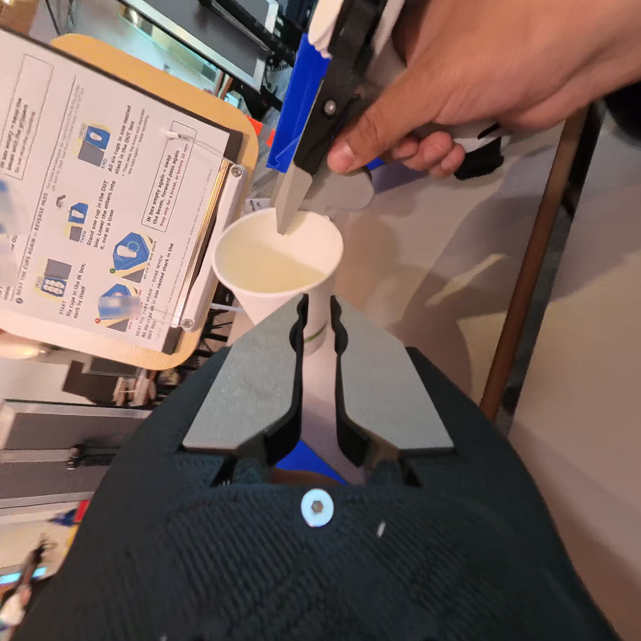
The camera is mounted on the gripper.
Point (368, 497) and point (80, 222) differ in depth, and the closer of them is point (368, 497).
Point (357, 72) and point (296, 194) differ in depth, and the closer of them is point (357, 72).
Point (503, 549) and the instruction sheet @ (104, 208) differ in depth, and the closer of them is point (503, 549).
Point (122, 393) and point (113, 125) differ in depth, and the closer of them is point (113, 125).
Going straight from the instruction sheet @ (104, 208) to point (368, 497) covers 16 inches.
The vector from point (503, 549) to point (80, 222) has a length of 17 inches.
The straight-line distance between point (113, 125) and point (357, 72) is 13 inches.
